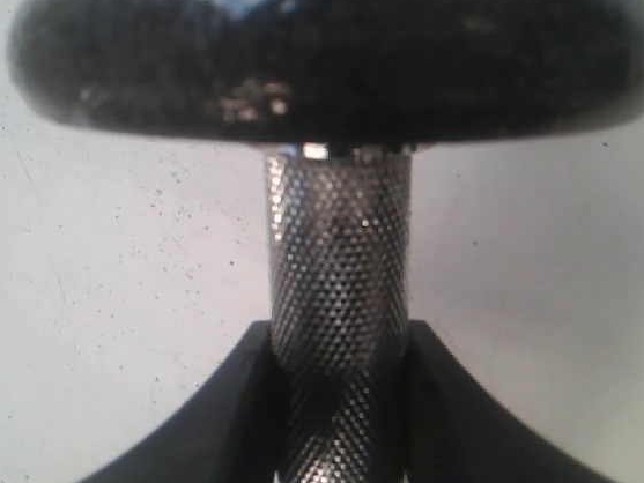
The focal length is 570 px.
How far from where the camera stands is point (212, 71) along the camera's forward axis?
61 mm

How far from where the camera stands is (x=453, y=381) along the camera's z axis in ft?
0.30

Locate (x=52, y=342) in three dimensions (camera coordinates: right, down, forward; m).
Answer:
(-0.088, 0.033, 0.190)

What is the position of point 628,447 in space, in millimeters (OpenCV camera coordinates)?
(79, 53, 150)

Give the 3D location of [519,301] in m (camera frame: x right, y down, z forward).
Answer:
(0.053, 0.016, 0.155)

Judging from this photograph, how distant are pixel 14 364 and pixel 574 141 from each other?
7.43 inches

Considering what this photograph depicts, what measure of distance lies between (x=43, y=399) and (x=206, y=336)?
0.07 m

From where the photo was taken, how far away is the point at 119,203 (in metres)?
0.18

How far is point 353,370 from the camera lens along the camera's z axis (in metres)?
0.09

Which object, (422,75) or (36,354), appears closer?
(422,75)

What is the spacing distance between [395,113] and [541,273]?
0.11 meters

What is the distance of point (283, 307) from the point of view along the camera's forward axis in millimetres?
93

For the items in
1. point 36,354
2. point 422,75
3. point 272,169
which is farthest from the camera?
point 36,354

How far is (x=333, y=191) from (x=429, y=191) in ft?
0.27

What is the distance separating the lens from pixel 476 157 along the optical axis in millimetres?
156

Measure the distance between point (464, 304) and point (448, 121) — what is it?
10.4 centimetres

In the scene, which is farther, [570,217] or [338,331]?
[570,217]

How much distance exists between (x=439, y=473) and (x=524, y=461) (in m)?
0.01

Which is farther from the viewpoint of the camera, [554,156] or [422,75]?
[554,156]

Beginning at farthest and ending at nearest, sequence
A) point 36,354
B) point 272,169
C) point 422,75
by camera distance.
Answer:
point 36,354, point 272,169, point 422,75

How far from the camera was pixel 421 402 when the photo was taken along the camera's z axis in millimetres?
89

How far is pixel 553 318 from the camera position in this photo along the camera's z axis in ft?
0.50

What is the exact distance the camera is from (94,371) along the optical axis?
0.19 metres
